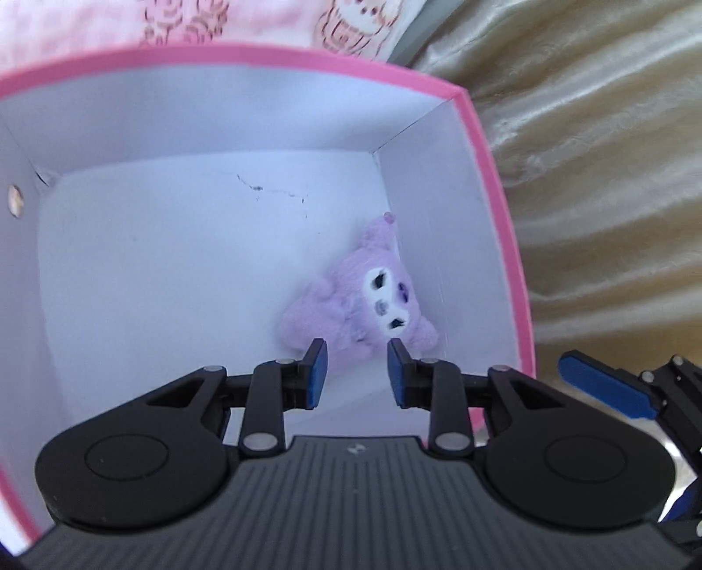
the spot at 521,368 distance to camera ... 187 mm
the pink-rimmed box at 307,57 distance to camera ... 143 mm
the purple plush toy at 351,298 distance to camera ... 215 mm
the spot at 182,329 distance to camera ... 187 mm
